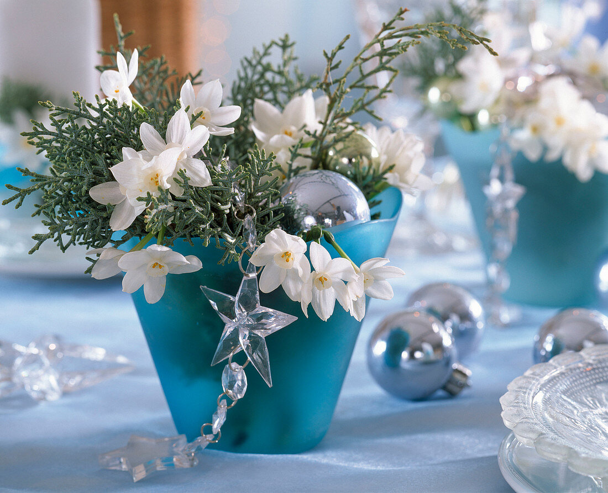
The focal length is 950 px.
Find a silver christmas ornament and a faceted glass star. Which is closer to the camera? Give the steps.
Silver christmas ornament: at (414, 357), depth ≈ 57.0 cm
Faceted glass star: at (247, 323), depth ≈ 45.0 cm
Depths: 45.0 < 57.0
Closer to the camera: faceted glass star
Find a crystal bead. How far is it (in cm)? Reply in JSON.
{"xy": [234, 381], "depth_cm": 46.0}
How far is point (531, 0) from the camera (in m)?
0.969
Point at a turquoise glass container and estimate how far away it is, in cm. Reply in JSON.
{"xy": [287, 350], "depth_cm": 47.9}
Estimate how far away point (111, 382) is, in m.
0.605
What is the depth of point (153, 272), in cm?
43.9
